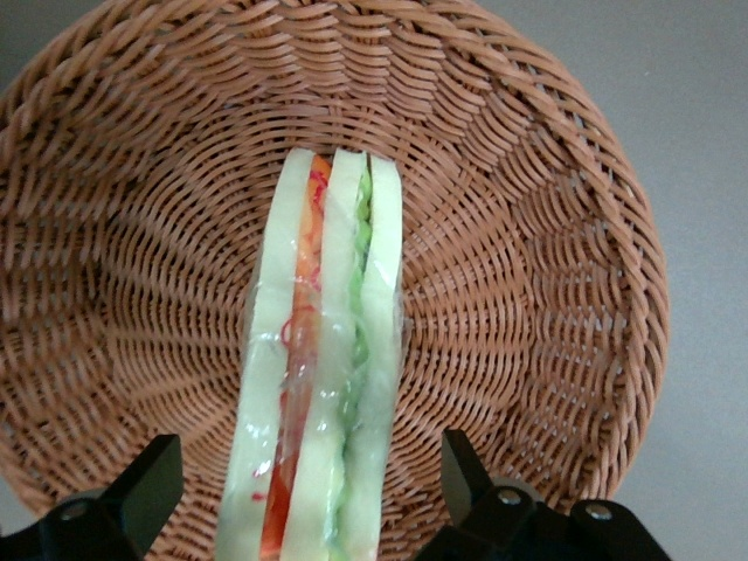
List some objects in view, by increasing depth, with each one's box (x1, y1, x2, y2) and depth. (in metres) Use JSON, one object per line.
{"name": "wrapped sandwich", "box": [216, 148, 402, 561], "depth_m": 0.140}
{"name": "brown wicker basket", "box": [0, 0, 669, 560], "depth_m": 0.203}

